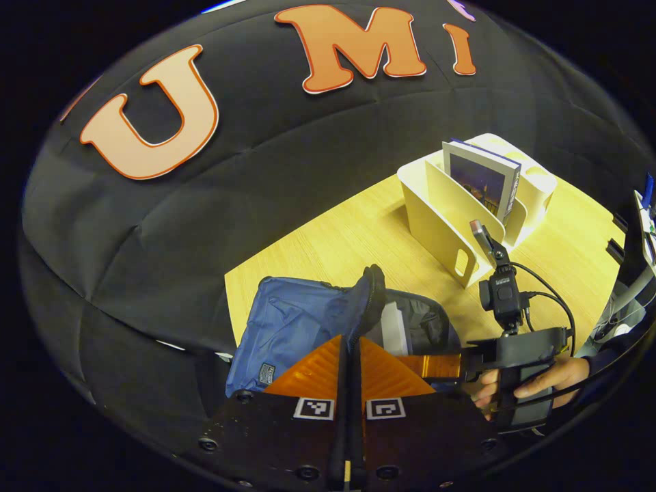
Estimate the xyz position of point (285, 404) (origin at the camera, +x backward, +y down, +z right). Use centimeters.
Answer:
(-6.2, 6.9, -1.8)

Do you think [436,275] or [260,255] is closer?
[436,275]

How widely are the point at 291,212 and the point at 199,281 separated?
1.261ft

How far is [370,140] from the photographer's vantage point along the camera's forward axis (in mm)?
555

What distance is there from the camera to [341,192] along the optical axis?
670mm

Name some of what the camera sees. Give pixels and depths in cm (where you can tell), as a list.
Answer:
- pale wooden tabletop (344,246): 59.5 cm
- dark photo cover (477,185): 35.0 cm
- bag (366,301)

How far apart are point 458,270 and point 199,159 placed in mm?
643

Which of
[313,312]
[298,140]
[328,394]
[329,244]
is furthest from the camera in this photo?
[329,244]

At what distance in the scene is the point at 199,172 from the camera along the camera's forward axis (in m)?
0.418

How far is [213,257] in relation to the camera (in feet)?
2.011

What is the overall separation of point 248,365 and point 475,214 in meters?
0.546

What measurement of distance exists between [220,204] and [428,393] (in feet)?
1.896

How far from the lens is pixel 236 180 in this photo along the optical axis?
0.481 m

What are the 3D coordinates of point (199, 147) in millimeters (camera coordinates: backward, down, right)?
(-371, -244, -284)

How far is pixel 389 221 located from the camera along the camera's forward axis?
0.599 meters

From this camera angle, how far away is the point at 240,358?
324 mm

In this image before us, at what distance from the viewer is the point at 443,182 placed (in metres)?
0.415
